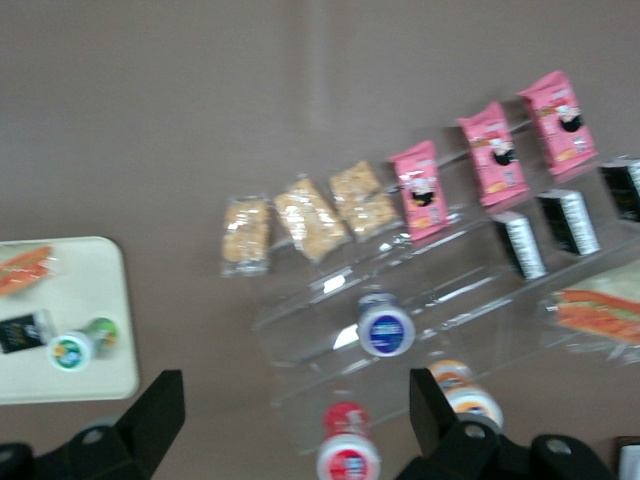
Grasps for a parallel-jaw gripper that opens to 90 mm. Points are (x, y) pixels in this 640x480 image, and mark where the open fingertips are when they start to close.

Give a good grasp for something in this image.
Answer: [[69, 323], [97, 365]]

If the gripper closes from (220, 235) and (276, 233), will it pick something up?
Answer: Yes

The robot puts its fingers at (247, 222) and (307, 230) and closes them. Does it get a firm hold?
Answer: No

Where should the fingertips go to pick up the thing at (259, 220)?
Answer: [[220, 236], [276, 235]]

